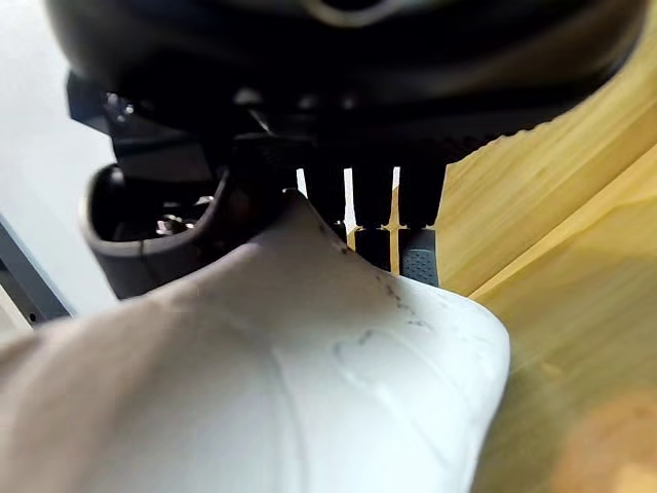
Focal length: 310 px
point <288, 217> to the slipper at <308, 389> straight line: 4.8 cm
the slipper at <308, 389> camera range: 5.6 cm
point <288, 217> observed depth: 8.8 cm
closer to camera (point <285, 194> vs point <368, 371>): Point <368, 371>
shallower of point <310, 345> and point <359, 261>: Point <310, 345>
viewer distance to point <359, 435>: 5.5 cm
